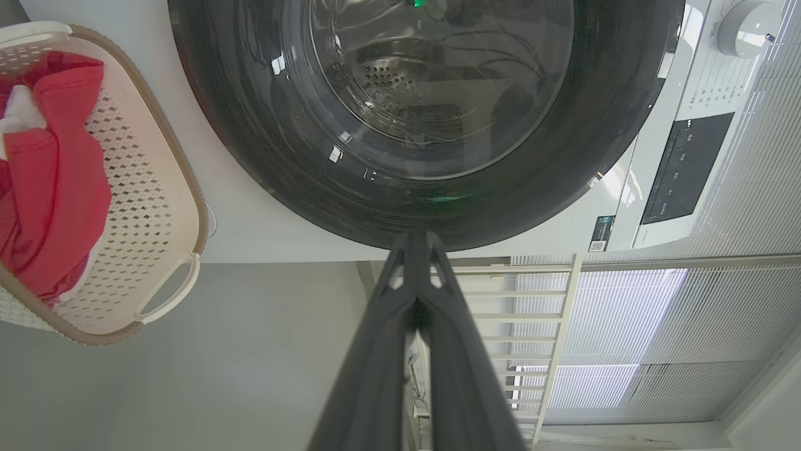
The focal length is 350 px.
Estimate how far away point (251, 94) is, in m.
0.364
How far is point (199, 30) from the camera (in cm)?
32.7
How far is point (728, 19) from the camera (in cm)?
32.7
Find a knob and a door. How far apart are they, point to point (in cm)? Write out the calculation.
Knob: pixel (746, 26), depth ≈ 32.1 cm
Door: pixel (631, 64), depth ≈ 32.0 cm
Offset across the image ≈ 12.6 cm
Depth offset = 32.1 - 32.0 = 0.1 cm
Straight-line distance = sqrt(offset across the image^2 + depth offset^2) = sqrt(12.6^2 + 0.1^2) = 12.6 cm
